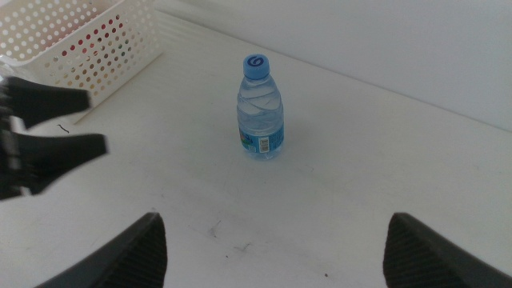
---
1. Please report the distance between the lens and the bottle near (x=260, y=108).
45.8 cm
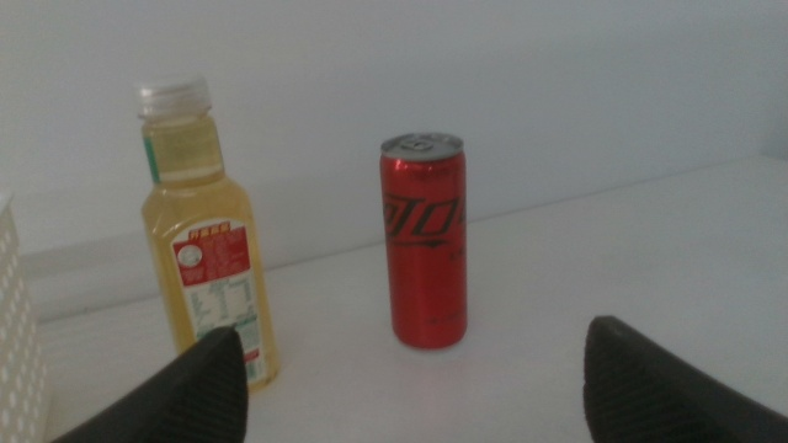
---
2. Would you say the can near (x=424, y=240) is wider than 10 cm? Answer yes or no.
no
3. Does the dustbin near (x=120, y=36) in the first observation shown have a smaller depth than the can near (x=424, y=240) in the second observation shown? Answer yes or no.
no
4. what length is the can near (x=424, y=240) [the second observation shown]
15.3 cm
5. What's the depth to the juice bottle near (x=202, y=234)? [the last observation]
31.8 cm
